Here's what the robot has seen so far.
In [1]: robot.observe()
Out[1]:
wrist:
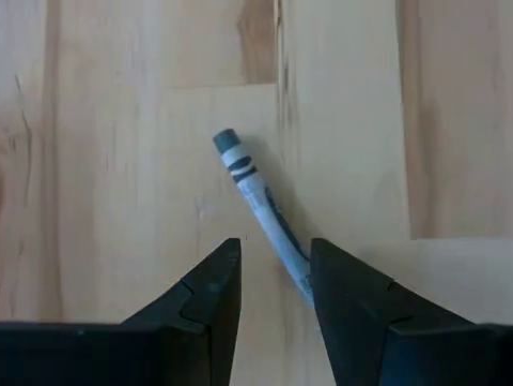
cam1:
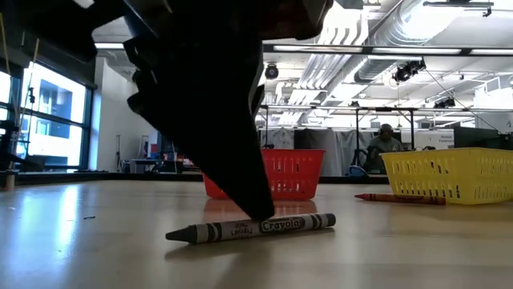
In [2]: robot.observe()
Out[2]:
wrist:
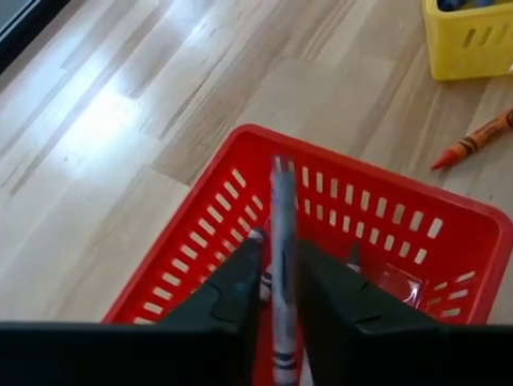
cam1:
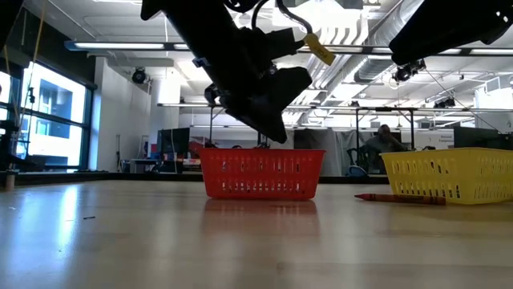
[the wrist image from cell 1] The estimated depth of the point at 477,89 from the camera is 12.3 cm.
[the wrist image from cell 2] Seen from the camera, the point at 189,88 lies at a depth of 26.5 cm.
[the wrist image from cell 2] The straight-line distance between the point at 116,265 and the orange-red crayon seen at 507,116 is 23.5 cm.
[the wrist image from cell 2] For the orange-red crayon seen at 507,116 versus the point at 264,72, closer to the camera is the orange-red crayon seen at 507,116.
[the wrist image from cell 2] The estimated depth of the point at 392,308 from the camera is 6.4 cm.
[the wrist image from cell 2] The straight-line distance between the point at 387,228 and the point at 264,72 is 15.2 cm.
